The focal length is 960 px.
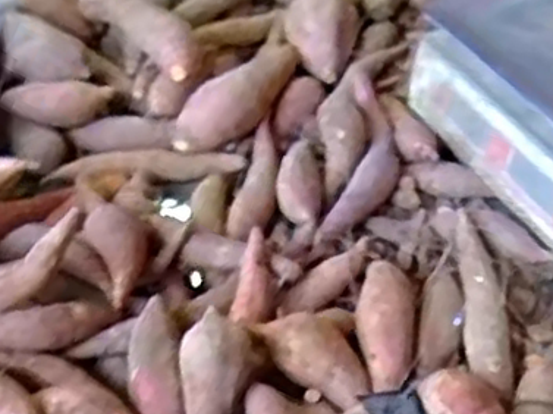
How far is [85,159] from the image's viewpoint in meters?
0.792

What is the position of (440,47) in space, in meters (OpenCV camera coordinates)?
(0.126, -0.122, 0.740)

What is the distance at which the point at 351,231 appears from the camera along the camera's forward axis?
694 mm

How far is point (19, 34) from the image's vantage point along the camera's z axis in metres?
0.807

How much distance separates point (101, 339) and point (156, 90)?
0.248m

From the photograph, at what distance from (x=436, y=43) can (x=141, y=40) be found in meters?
0.241

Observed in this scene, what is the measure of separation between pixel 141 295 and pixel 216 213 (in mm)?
86

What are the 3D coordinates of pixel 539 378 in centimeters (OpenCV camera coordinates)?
(16.4, 10.7, 59.1)

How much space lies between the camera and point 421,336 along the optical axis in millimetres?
623

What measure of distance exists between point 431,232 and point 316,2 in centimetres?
25.1

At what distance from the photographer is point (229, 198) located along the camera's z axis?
2.467 feet

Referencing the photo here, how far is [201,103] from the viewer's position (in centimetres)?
77.3

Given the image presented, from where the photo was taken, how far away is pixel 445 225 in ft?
2.283

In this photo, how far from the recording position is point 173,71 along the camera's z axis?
77.3cm

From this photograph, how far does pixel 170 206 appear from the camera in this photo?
2.561ft

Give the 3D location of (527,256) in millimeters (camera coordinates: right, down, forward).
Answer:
(177, 35, 669)
